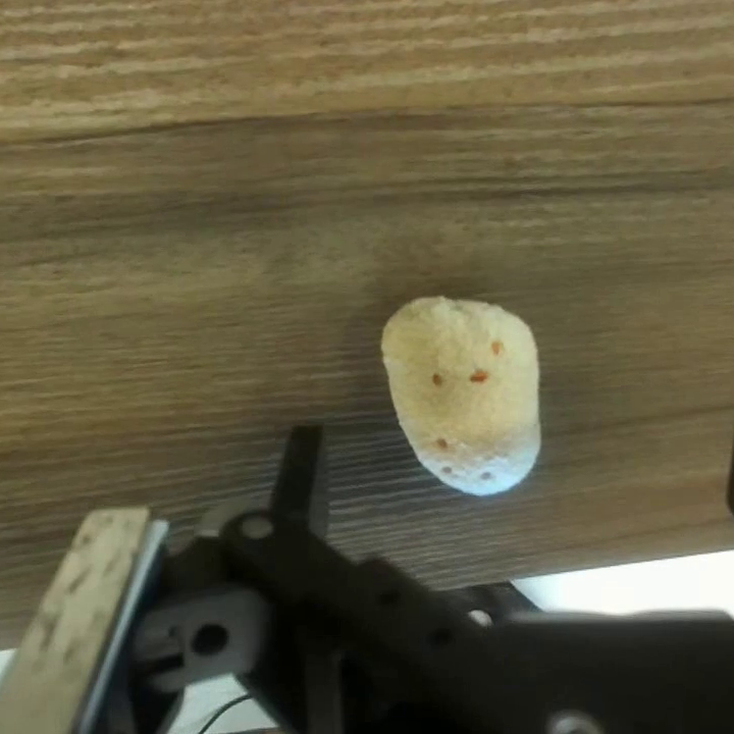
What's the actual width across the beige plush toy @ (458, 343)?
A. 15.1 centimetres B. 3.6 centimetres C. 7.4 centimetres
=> B. 3.6 centimetres
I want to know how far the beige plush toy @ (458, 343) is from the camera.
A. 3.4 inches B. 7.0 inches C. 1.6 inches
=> B. 7.0 inches
